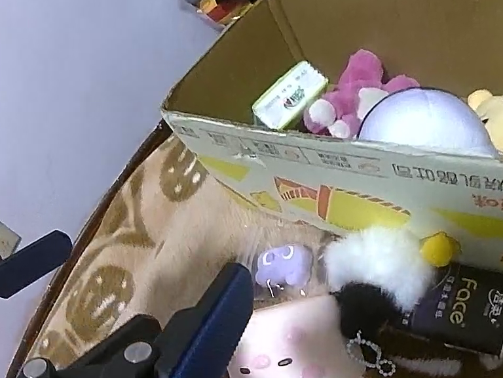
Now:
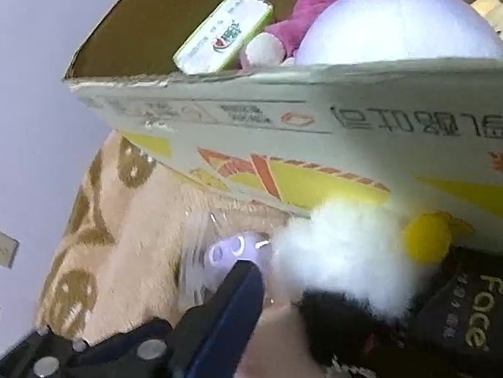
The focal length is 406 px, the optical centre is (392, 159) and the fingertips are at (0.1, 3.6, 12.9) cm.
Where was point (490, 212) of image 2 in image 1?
[470, 233]
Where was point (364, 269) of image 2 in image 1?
[397, 273]
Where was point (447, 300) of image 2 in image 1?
[439, 293]
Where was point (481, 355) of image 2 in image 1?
[460, 335]
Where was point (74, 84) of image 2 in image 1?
[182, 117]
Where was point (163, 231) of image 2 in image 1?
[211, 239]
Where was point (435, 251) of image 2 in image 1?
[442, 261]
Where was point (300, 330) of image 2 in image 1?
[333, 312]
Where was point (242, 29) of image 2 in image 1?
[306, 94]
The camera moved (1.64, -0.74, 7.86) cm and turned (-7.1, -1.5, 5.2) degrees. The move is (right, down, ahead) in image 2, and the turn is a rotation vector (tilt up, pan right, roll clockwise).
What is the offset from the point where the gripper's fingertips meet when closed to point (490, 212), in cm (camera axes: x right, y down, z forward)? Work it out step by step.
Same point in image 1: (470, 233)
Lens distortion: small
With the camera's turn undone = (470, 233) rotated by (7.1, 1.5, -5.2) degrees = (484, 174)
Parallax in y = 174 - 212 = -38 px
Pixels from centre = 174 - 159 = 15 px
Depth = (focal length × move down - pixels from centre × move ahead) / parallax = (406 × (-0.74) - 15 × 7.86) / (-38) = (-300.44 - 117.9) / (-38) = -418.34 / (-38) = 11.0 cm
Right of the camera = (x - centre x) × depth / focal length = (490 - 392) × 11.0 / 406 = 2.7 cm
Down from the camera = (y - centre y) × depth / focal length = (212 - 159) × 11.0 / 406 = 1.4 cm
Offset = (right, down, depth) - fingertips = (2.7, 1.4, 11.0) - (0.1, 3.6, 12.9) = (2.6, -2.2, -1.9) cm
Is that point where the fingertips would close? no
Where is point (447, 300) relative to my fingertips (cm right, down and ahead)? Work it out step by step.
Same point in image 1: (439, 293)
Lens distortion: small
With the camera's turn undone = (439, 293) rotated by (7.1, 1.5, -5.2) degrees = (458, 234)
Parallax in y = 234 - 300 = -66 px
Pixels from centre = 234 - 159 = 75 px
Depth = (focal length × move down - pixels from centre × move ahead) / parallax = (406 × (-0.74) - 75 × 7.86) / (-66) = (-300.44 - 589.5) / (-66) = -889.94 / (-66) = 13.5 cm
Right of the camera ≈ 1.9 cm
Down from the camera ≈ 4.9 cm
Offset = (right, down, depth) - fingertips = (1.9, 4.9, 13.5) - (0.1, 3.6, 12.9) = (1.8, 1.3, 0.6) cm
Is that point where the fingertips would close? maybe
